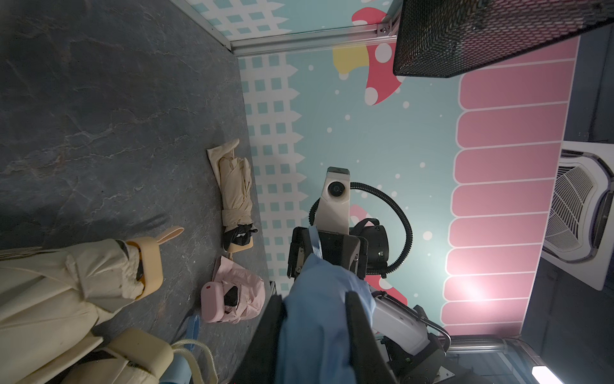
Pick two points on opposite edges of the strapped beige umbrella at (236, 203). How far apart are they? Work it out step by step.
True span ≈ 20.1 cm
Opposite edges: (226, 143), (244, 248)
Span in the image = √((244 − 226)² + (248 − 143)²) = 107 px
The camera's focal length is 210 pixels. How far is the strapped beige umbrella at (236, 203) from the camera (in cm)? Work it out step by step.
Depth = focal length × true span ÷ span in the image = 210 × 20.1 ÷ 107 = 39.4 cm
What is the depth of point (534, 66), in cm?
58.4
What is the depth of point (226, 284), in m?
0.357
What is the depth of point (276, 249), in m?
0.763
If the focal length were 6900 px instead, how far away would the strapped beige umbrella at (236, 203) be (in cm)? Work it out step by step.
Depth = focal length × true span ÷ span in the image = 6900 × 20.1 ÷ 107 = 1296.2 cm
